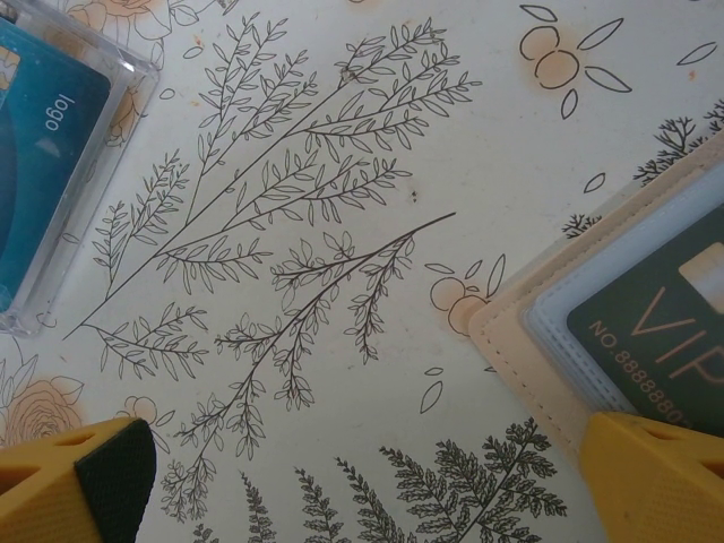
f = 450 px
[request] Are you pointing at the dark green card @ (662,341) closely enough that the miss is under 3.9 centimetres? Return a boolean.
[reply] False
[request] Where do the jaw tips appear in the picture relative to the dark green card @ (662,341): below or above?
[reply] Below
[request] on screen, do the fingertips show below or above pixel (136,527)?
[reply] Above
